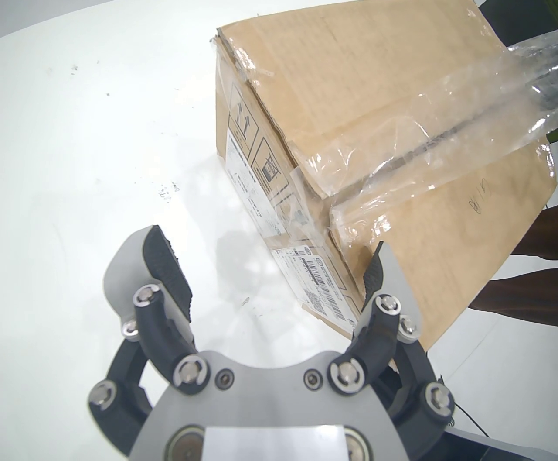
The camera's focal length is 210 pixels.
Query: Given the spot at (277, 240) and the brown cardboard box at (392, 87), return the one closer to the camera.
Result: brown cardboard box at (392, 87)
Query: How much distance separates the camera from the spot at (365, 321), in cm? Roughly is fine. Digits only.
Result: 8
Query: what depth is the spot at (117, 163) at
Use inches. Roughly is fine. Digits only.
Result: 9
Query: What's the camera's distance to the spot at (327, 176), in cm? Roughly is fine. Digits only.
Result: 12
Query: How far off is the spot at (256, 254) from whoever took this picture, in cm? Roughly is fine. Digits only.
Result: 28
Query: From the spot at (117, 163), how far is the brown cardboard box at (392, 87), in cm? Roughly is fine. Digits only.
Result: 29
